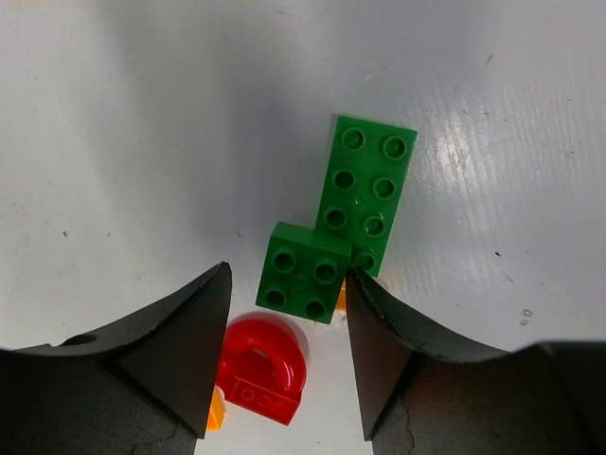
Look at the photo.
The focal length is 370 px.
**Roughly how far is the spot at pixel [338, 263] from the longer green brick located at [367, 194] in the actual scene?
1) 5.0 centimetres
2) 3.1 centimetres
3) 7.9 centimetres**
2)

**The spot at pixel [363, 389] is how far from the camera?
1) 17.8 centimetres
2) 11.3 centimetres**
2)

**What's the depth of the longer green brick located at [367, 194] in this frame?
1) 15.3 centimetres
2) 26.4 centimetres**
1)

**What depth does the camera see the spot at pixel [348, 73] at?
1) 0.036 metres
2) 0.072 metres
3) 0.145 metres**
3)

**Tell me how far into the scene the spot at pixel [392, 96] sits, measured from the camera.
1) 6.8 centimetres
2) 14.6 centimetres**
2)

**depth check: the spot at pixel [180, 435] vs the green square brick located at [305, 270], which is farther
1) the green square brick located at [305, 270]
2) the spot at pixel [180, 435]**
1)

